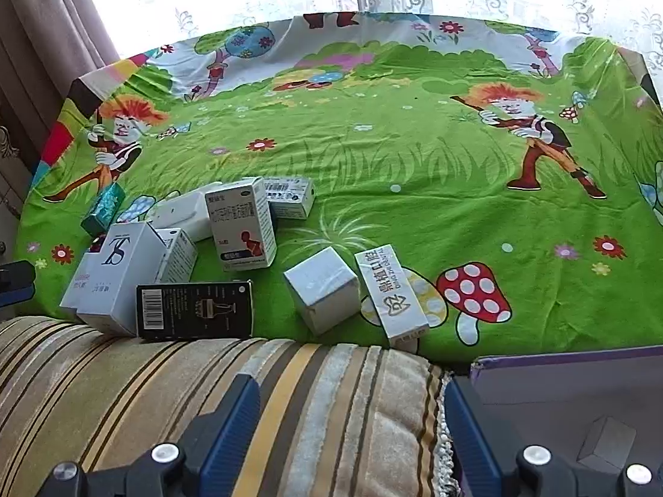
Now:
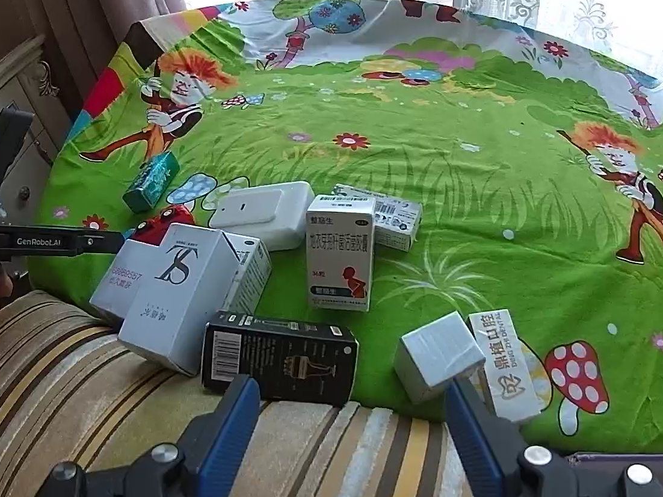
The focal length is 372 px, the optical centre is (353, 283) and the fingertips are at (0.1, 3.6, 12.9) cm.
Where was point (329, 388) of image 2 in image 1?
[233, 323]
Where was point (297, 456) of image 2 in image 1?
[201, 368]
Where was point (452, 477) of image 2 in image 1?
[330, 373]
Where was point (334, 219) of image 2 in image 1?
[225, 195]
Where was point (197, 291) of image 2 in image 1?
[130, 266]
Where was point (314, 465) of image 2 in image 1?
[211, 373]
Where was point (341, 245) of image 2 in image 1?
[235, 215]
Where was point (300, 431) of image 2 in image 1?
[206, 353]
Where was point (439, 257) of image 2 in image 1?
[333, 218]
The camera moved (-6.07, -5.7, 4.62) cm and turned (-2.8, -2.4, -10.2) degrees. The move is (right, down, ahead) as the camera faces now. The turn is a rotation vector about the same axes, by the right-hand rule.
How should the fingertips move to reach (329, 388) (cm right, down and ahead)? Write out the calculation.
In image 1: (233, 323)
Lens distortion: small
With the camera's turn undone = (233, 323) rotated by (2.8, 2.4, 10.2) degrees = (247, 284)
Shift in y = 284 - 388 = -104 px
Pixels from centre = 284 - 283 = 1 px
Depth = (focal length * move down - pixels from centre * move ahead) / shift = (372 * (-5.7) - 1 * 4.62) / (-104) = (-2120.4 - 4.62) / (-104) = -2125.02 / (-104) = 20.4 cm
Right of the camera: about -1.3 cm
Down from the camera: about 6.0 cm
From the fingertips = (right, down, depth) - fingertips = (-1.3, 6.0, 20.4) - (0.1, 3.6, 12.9) = (-1.4, 2.4, 7.5) cm
Between the fingers? no
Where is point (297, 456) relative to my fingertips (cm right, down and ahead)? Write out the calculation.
In image 1: (201, 368)
Lens distortion: too large to triangulate
Depth by eye: about 15.9 cm
Right of the camera: about -2.6 cm
Down from the camera: about 8.1 cm
From the fingertips = (right, down, depth) - fingertips = (-2.6, 8.1, 15.9) - (0.1, 3.6, 12.9) = (-2.7, 4.5, 3.0) cm
Between the fingers? no
